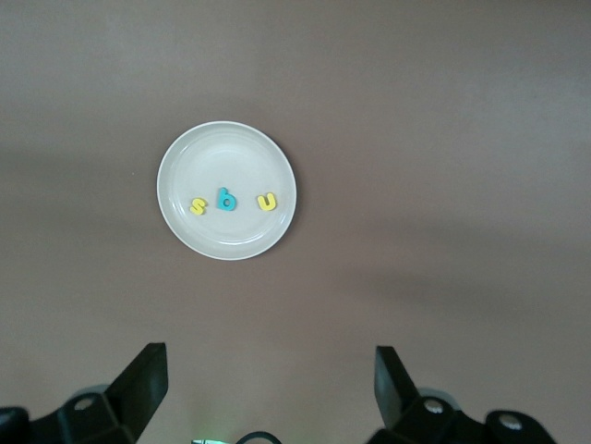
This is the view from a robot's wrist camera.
[request] How far to the side of the end effector does the plate @ 226,180 lie? Round it. Spell it out.
[reply] left by nine centimetres
[request] Give the vertical distance between the gripper's pointing direction and the plate @ 226,180 in the hand-mounted camera view. Round it. Spell it out.
[reply] up by eight centimetres
[request] how far do the fingers have to go forward to get to the plate @ 226,180
Round it. Spell it out.
[reply] thirty-seven centimetres
